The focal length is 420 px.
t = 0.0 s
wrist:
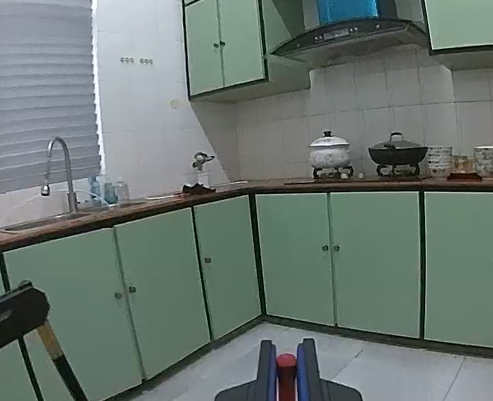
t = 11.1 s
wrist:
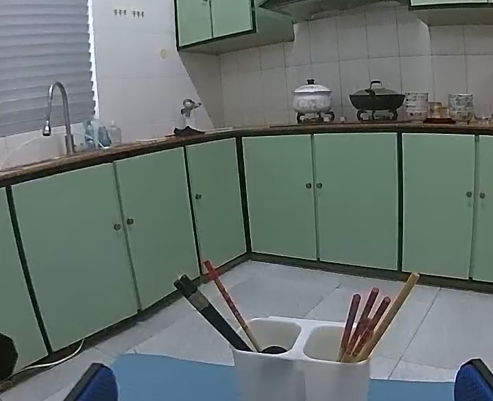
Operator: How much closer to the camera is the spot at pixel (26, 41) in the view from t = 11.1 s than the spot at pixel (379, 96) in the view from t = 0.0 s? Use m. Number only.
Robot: 0.46
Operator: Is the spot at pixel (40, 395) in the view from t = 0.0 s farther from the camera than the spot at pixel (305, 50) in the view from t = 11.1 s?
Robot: no
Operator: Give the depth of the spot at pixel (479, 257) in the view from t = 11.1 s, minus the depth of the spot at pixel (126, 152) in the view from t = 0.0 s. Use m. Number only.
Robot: -0.59
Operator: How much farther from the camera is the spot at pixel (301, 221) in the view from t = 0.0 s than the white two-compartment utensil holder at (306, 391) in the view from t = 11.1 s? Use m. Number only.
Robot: 1.74
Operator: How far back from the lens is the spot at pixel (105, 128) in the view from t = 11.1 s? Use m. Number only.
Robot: 2.28
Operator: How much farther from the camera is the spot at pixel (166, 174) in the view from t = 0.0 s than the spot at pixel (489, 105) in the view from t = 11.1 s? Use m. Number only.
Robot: 0.51
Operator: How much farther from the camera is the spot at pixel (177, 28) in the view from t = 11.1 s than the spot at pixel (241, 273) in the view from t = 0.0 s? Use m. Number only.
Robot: 0.44
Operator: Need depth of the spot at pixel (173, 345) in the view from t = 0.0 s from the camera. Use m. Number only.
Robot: 1.85
